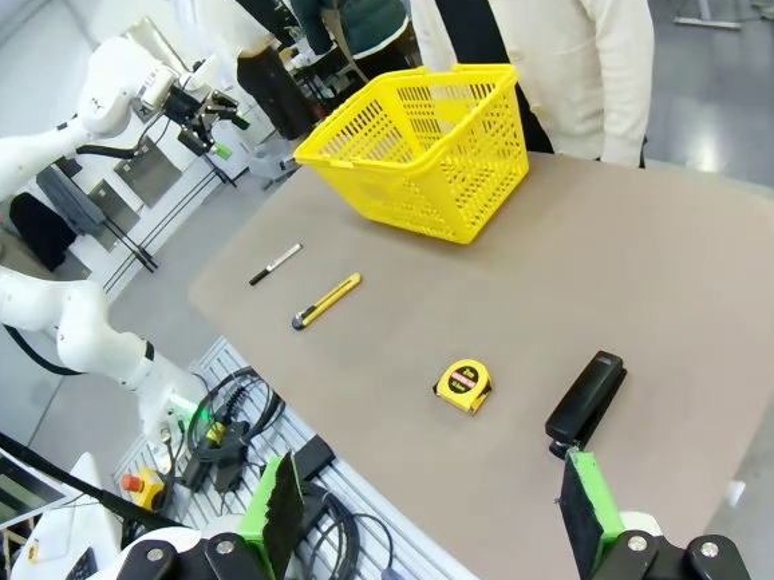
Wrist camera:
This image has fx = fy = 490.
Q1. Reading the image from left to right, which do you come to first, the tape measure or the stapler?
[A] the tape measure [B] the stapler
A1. A

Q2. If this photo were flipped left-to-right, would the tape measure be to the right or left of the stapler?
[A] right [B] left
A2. A

